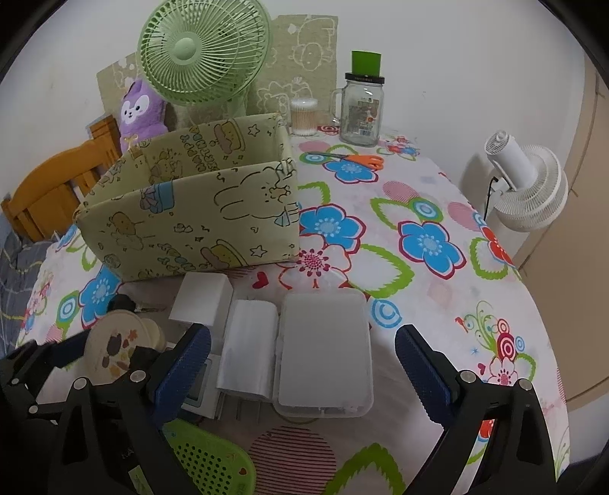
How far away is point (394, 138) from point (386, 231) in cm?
33.8

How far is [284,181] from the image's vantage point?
0.491 ft

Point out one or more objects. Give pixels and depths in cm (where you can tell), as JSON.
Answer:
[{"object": "fabric bin", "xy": [190, 213], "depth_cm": 15.2}, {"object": "table", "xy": [437, 305], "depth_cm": 18.1}, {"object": "clear plastic case", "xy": [323, 350]}]

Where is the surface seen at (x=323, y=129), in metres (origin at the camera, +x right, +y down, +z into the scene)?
(0.047, -0.298, 0.471)

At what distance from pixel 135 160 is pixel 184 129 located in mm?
75

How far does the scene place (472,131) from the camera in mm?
486

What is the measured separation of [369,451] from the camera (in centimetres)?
11.2

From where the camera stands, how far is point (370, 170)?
0.34m

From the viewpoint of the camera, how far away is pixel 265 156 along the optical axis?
10.71 inches

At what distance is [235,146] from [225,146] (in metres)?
0.01

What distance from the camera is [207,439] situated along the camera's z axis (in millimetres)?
110

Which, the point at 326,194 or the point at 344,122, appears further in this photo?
the point at 344,122

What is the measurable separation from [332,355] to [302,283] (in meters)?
0.08

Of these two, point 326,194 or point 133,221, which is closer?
point 133,221

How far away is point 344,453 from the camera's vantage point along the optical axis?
112 millimetres

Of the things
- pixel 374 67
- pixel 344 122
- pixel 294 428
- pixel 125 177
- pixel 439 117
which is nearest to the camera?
pixel 294 428

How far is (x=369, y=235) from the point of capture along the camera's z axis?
0.786 feet

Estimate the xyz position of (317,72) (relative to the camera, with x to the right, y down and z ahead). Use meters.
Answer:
(0.032, -0.419, 0.398)
